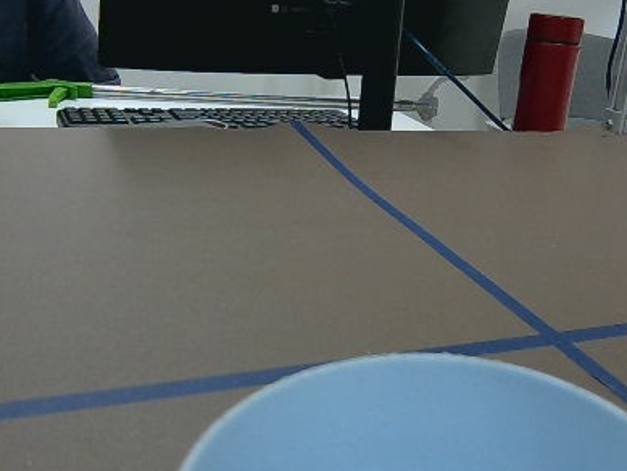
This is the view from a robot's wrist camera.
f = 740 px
Of the spot at (442,323) and the spot at (276,57), the shallower in depth is the spot at (442,323).
Looking through the camera, the spot at (552,366) is about 32.2 cm away.
The difference in camera distance, the spot at (232,57) minus the spot at (94,294), is 42.3 cm.
The spot at (187,39) appears at a camera distance of 74.5 cm.
From the viewpoint of this photo, the spot at (176,376) is 29.4 cm away.
The real-world distance between the spot at (276,57) and the spot at (552,366) is approximately 55.7 cm.
